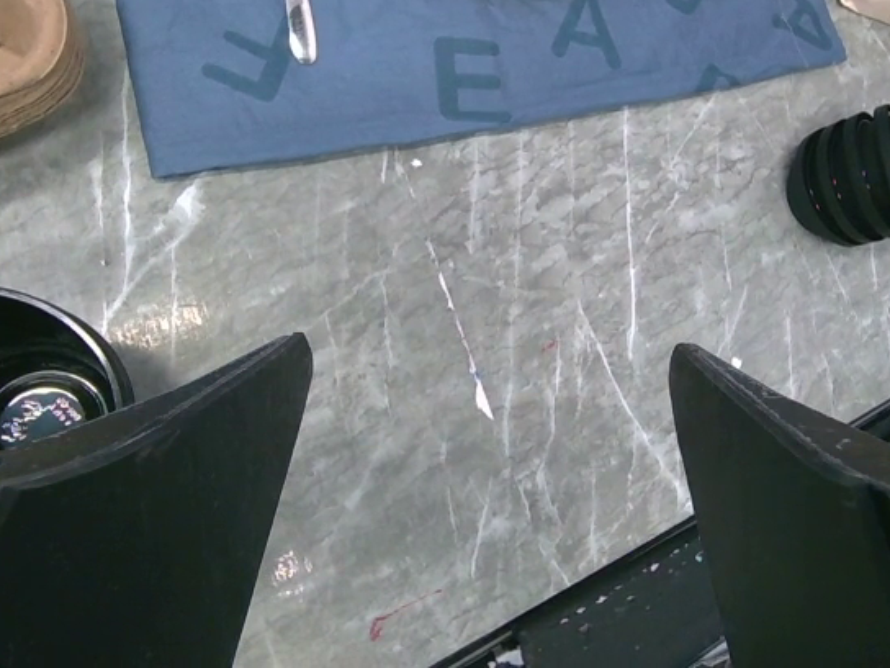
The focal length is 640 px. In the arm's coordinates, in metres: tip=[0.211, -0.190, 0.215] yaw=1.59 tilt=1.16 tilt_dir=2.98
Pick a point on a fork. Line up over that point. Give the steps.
Fork: at (298, 9)
Where the gripper would land: (352, 396)
Error right in the image ≈ -0.047 m
Error up in the image ≈ 0.209 m
Image right, in the arm's axes = (cos(yaw), sin(yaw)) = (cos(1.59), sin(1.59)) = (-0.019, 1.000)
Image up, in the arm's axes = (-sin(yaw), cos(yaw)) = (-1.000, -0.019)
Move = error right · image right + error up · image up = -0.047 · (-0.019, 1.000) + 0.209 · (-1.000, -0.019) = (-0.208, -0.051) m
Goal = tip + move = (0.211, -0.190) + (-0.208, -0.051) = (0.003, -0.241) m
Distance to move = √((-0.208)² + (-0.051)²) = 0.214 m
Lined up to begin with (within 0.02 m)? 0.214 ≥ 0.02, so no
